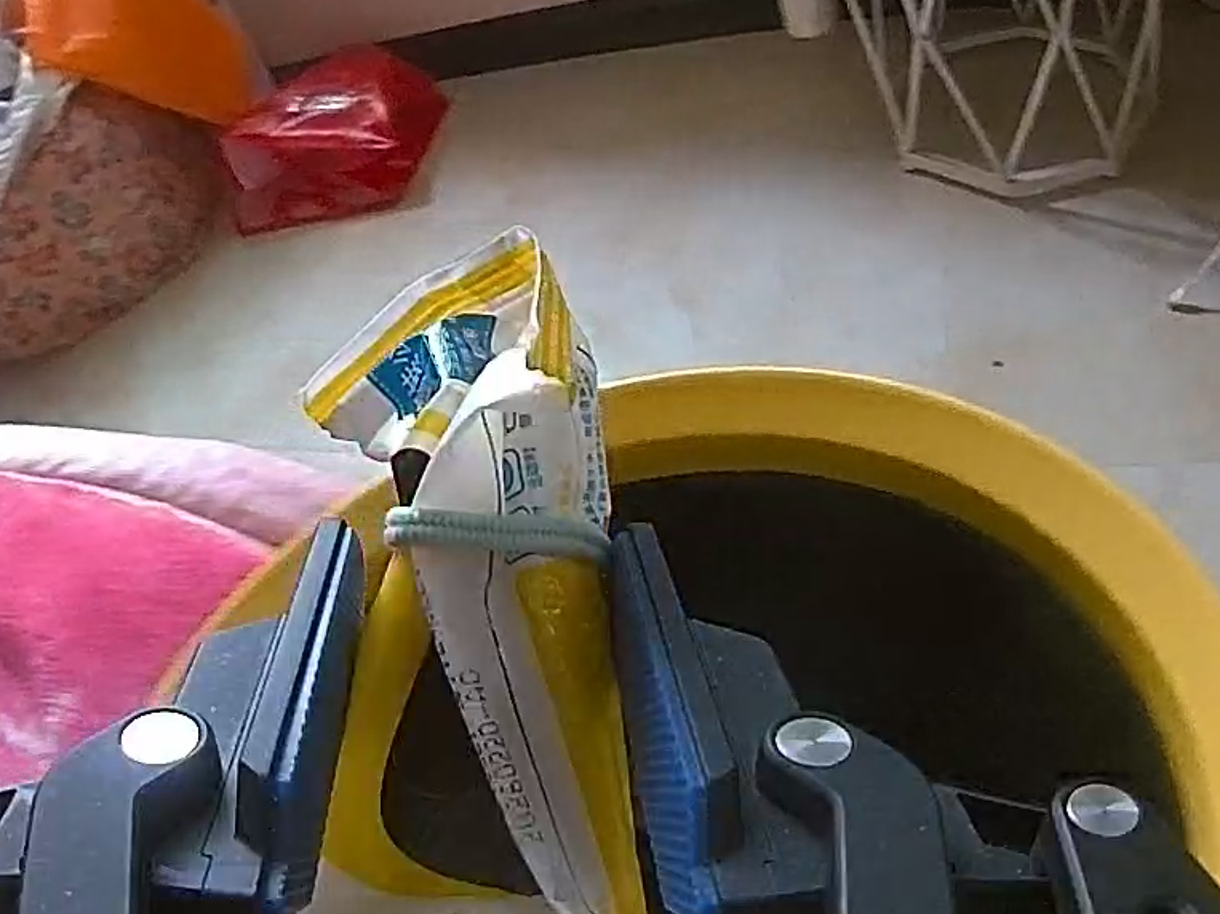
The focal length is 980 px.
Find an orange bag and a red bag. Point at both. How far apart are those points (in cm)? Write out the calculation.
Orange bag: pixel (114, 15), depth ≈ 136.0 cm
Red bag: pixel (336, 144), depth ≈ 141.8 cm
Offset in the image plane ≈ 39.7 cm
Depth offset = 141.8 − 136.0 = 5.8 cm
Distance = √(offset in the image plane² + depth offset²) = √(39.7² + 5.8²) = 40.1 cm
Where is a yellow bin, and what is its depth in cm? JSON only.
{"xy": [825, 513], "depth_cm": 23.2}
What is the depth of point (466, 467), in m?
0.112
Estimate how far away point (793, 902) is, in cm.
6.4
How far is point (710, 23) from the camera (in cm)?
139.0
